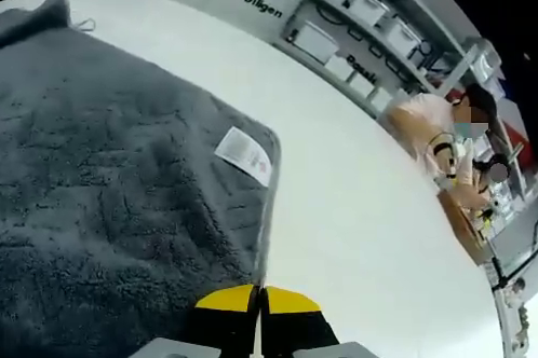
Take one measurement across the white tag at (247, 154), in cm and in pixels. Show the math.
Real size ≈ 5.0 cm
Endpoints: (222, 138), (271, 170)
Size in pixels = √((271 − 222)² + (170 − 138)²) = 59 px
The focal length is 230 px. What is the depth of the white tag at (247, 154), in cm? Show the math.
Distance = focal length × real size / size in pixels = 230 × 5.0 / 59 = 19.5 cm
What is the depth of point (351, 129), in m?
0.479
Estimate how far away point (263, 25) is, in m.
2.060
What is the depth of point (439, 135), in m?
0.790
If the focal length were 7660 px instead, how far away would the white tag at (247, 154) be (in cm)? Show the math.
Distance = focal length × real size / size in pixels = 7660 × 5.0 / 59 = 649.2 cm
